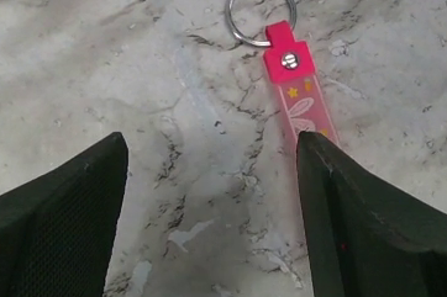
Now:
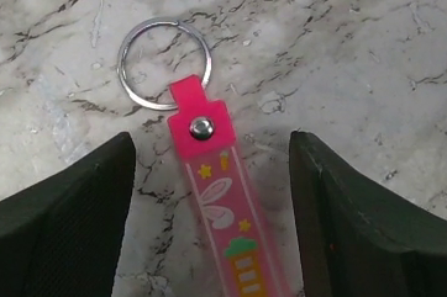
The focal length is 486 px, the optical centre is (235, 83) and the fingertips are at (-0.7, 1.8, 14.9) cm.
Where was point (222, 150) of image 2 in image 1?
[306, 78]
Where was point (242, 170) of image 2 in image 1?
[321, 93]
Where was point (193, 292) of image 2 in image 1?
[277, 190]
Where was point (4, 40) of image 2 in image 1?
out of view
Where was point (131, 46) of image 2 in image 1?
out of view
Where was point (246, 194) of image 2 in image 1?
[325, 110]
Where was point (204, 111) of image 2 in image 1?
[292, 48]
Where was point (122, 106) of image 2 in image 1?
[226, 42]
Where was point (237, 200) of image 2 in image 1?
[318, 114]
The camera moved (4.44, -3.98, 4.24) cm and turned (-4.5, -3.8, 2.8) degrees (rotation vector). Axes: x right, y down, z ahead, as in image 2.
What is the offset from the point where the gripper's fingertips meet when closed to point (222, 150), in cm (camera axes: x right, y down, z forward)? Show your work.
Same point in image 1: (306, 78)
Lens distortion: small
Without the rotation = (306, 78) rotated by (4.5, 3.8, -2.8) degrees = (338, 35)
Parallax in x = 338 - 222 = 116 px
Pixels from centre = 338 - 235 = 103 px
Depth = (focal length * move right - pixels from centre * move ahead) / parallax = (486 * 4.44 - 103 * 4.24) / 116 = (2157.84 - 436.72) / 116 = 1721.12 / 116 = 14.8 cm
Right of the camera = (x - centre x) * depth / focal length = (222 - 235) * 14.8 / 486 = -0.4 cm
Down from the camera = (y - centre y) * depth / focal length = (150 - 83) * 14.8 / 486 = 2.0 cm
Offset = (right, down, depth) - fingertips = (-0.4, 2.0, 14.8) - (-0.7, 1.8, 14.9) = (0.3, 0.2, -0.1) cm
If I closed now, would that point be between the fingertips? yes
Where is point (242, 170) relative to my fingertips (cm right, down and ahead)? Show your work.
Same point in image 1: (321, 93)
Lens distortion: small
Without the rotation = (321, 93) rotated by (4.5, 3.8, -2.8) degrees = (354, 50)
Parallax in y = 50 - 170 = -120 px
Pixels from centre = 50 - 83 = -33 px
Depth = (focal length * move down - pixels from centre * move ahead) / parallax = (486 * (-3.98) - (-33) * 4.24) / (-120) = (-1934.28 - (-139.92)) / (-120) = -1794.36 / (-120) = 15.0 cm
Right of the camera = (x - centre x) * depth / focal length = (242 - 235) * 15.0 / 486 = 0.2 cm
Down from the camera = (y - centre y) * depth / focal length = (170 - 83) * 15.0 / 486 = 2.7 cm
Offset = (right, down, depth) - fingertips = (0.2, 2.7, 15.0) - (-0.7, 1.8, 14.9) = (0.9, 0.9, 0.1) cm
If I closed now, would that point be between the fingertips? yes
